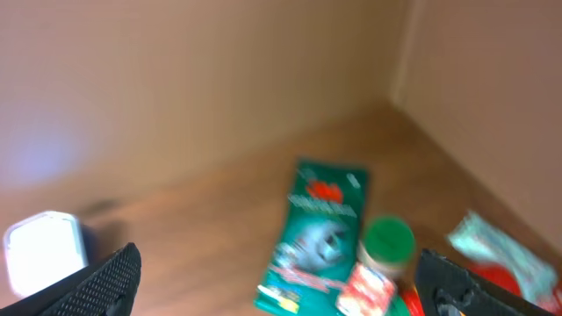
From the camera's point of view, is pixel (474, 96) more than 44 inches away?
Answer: nope
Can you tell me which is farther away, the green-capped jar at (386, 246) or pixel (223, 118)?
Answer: pixel (223, 118)
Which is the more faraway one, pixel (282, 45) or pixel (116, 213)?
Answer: pixel (116, 213)
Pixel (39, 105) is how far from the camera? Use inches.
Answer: about 16.0 inches
